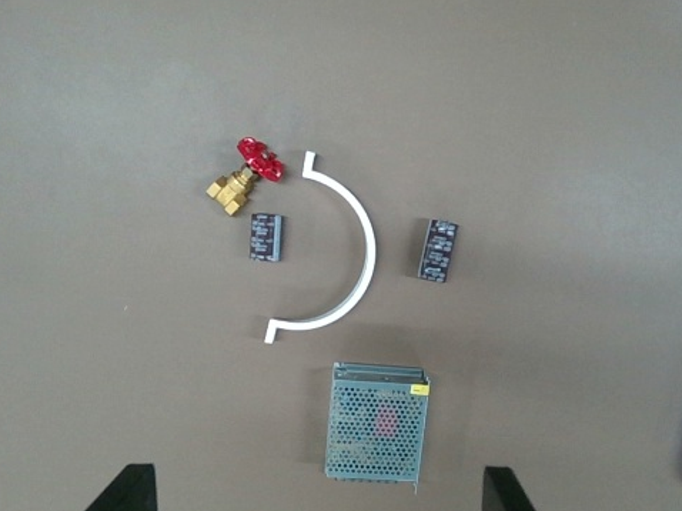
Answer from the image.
I want to know how far the spot at pixel (x=555, y=476) is from the camera.
Answer: The camera is separated from the spot at pixel (x=555, y=476) by 0.622 m.
Give me the depth of the spot at pixel (x=328, y=391).
Answer: The depth of the spot at pixel (x=328, y=391) is 0.601 m.
How far from the spot at pixel (x=555, y=476) is the spot at pixel (x=644, y=93)?
Answer: distance from the spot at pixel (x=644, y=93) to the spot at pixel (x=555, y=476) is roughly 0.432 m
What's the distance from my viewpoint to the spot at pixel (x=661, y=454)?
Answer: The camera's distance to the spot at pixel (x=661, y=454) comes out to 0.623 m.
For this image, determine the depth of the spot at pixel (x=644, y=93).
Answer: In camera coordinates, the spot at pixel (x=644, y=93) has a depth of 0.572 m.
